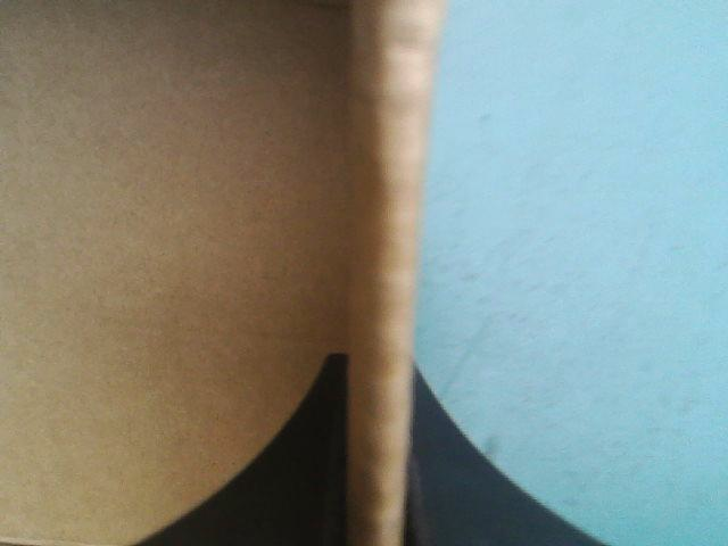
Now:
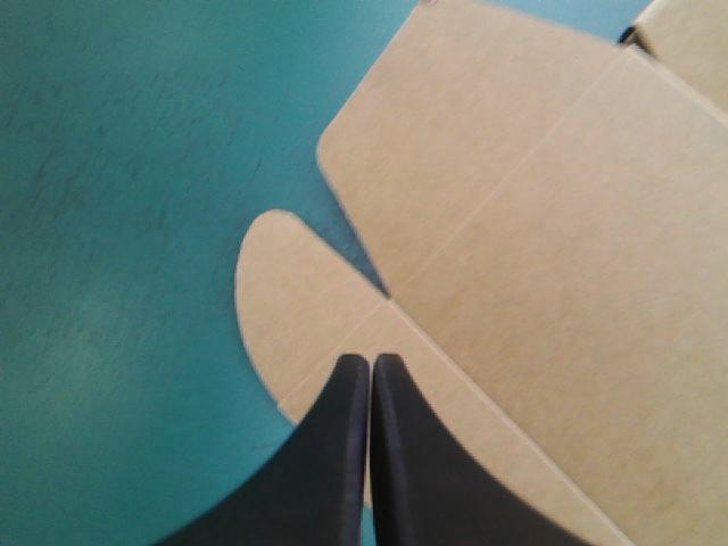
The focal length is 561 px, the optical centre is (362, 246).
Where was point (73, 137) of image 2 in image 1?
out of view
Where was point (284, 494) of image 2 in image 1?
on the gripper
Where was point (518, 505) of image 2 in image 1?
on the gripper
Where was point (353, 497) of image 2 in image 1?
on the gripper
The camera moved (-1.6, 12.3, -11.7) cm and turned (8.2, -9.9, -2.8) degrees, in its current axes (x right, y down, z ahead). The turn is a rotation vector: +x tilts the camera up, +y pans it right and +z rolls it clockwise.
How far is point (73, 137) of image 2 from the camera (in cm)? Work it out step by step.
Same point in image 1: out of view, so can't triangulate
Depth ≈ 39.6 cm
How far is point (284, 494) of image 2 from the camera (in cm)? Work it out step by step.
Same point in image 1: it moves with the camera, so can't triangulate
Depth ≈ 7.0 cm
